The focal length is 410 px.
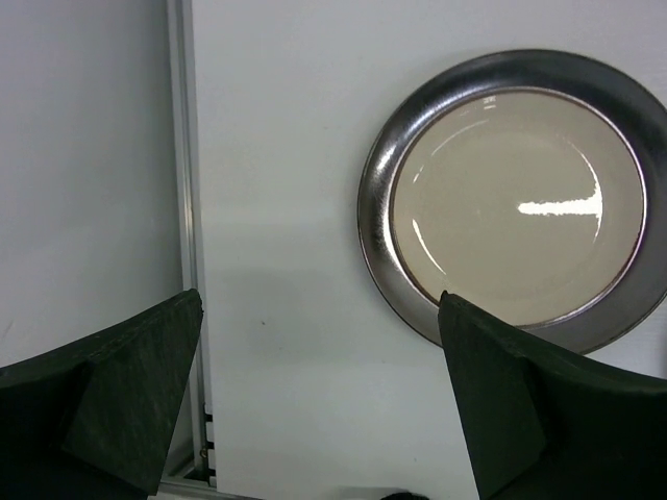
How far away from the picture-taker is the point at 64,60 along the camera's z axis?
0.349 metres

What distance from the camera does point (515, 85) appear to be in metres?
0.296

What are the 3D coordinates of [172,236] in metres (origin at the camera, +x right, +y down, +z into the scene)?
(-0.178, -0.015, 0.441)

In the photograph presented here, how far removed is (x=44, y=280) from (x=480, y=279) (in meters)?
0.362

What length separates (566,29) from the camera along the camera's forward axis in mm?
295

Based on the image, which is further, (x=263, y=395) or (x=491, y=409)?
(x=263, y=395)

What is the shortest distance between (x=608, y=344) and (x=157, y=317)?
0.976ft

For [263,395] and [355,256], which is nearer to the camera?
[355,256]

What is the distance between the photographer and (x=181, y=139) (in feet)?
1.293

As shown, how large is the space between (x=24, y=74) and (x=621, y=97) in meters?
0.448

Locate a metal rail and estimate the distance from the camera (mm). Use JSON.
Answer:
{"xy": [188, 156], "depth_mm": 397}

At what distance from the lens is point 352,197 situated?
1.138ft

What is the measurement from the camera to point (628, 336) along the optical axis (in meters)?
0.298

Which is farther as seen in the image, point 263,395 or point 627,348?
point 263,395

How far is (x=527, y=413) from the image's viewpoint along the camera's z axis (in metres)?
0.082

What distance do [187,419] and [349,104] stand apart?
358 millimetres

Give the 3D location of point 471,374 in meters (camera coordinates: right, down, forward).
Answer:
(0.038, 0.035, 0.114)

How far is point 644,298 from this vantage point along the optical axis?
0.910 ft
